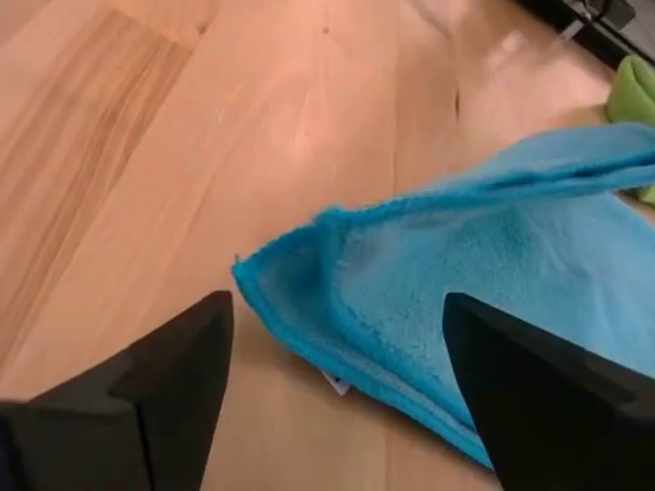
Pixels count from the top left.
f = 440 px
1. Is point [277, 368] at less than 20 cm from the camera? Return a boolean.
True
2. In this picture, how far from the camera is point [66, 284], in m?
About 0.094 m.
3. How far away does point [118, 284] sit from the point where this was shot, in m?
About 0.100 m.
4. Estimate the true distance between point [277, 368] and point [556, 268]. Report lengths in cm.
About 15.0 cm.
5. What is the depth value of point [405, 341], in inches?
About 5.4 in.
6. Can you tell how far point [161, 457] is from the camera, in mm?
About 60 mm.
